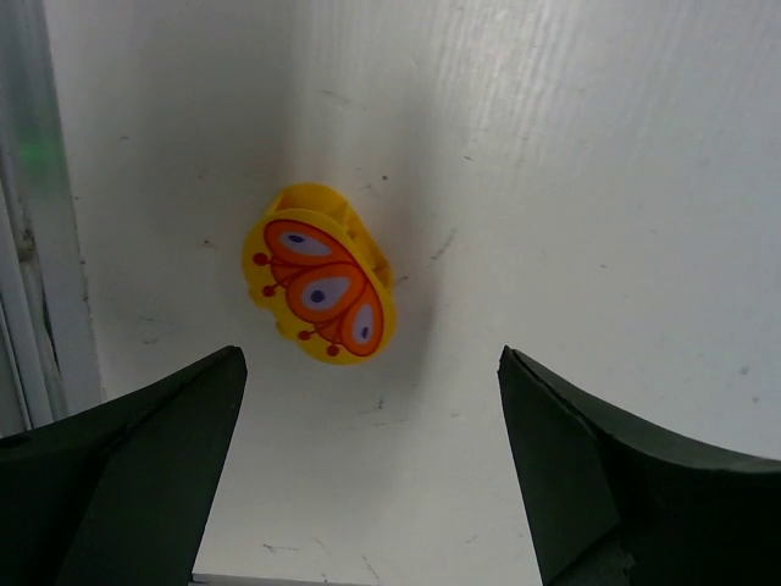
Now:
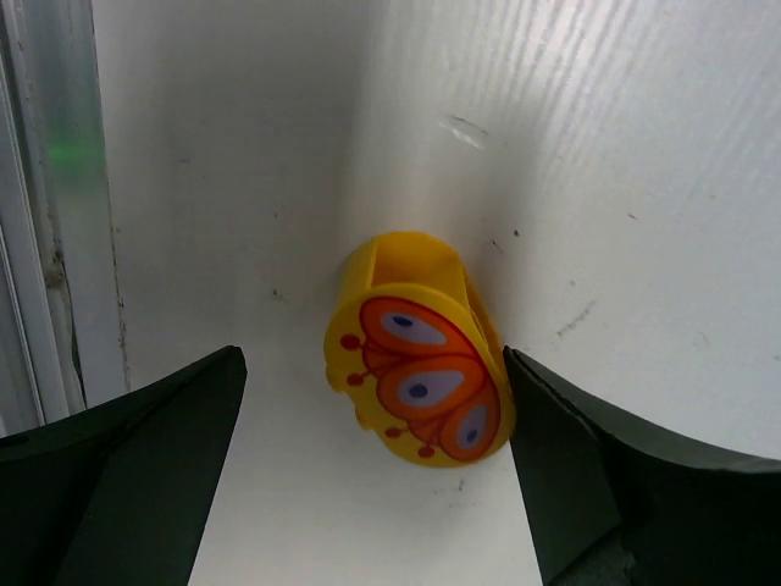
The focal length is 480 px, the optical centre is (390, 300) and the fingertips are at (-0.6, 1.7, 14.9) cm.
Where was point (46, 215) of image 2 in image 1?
[17, 200]
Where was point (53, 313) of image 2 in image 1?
[26, 285]
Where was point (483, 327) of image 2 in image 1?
[371, 253]
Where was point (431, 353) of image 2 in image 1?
[321, 262]
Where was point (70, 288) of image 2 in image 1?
[39, 260]
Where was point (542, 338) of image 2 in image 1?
[420, 263]
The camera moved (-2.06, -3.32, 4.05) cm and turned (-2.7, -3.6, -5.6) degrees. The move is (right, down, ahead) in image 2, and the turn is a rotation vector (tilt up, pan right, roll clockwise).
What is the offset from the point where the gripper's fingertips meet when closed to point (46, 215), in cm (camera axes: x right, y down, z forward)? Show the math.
Same point in image 1: (17, 200)
Lens distortion: small
With the camera's turn undone = (17, 200) rotated by (2.7, 3.6, 5.6) degrees = (71, 148)
Parallax in y = 148 - 215 = -67 px
Pixels from centre = 148 - 300 = -152 px
Depth = (focal length * move down - pixels from centre * move ahead) / parallax = (480 * (-3.32) - (-152) * 4.05) / (-67) = (-1593.6 - (-615.6)) / (-67) = -978 / (-67) = 14.6 cm
Right of the camera ≈ -10.7 cm
Down from the camera ≈ -2.6 cm
Offset = (right, down, depth) - fingertips = (-10.7, -2.6, 14.6) - (-0.6, 1.7, 14.9) = (-10.1, -4.3, -0.3) cm
Between the fingers? no
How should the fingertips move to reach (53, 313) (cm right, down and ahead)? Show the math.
Same point in image 1: (26, 285)
Lens distortion: small
With the camera's turn undone = (26, 285) rotated by (2.7, 3.6, 5.6) degrees = (74, 231)
Parallax in y = 231 - 313 = -82 px
Pixels from centre = 231 - 300 = -69 px
Depth = (focal length * move down - pixels from centre * move ahead) / parallax = (480 * (-3.32) - (-69) * 4.05) / (-82) = (-1593.6 - (-279.45)) / (-82) = -1314.15 / (-82) = 16.0 cm
Right of the camera ≈ -11.4 cm
Down from the camera ≈ 0.4 cm
Offset = (right, down, depth) - fingertips = (-11.4, 0.4, 16.0) - (-0.6, 1.7, 14.9) = (-10.8, -1.3, 1.1) cm
Between the fingers? no
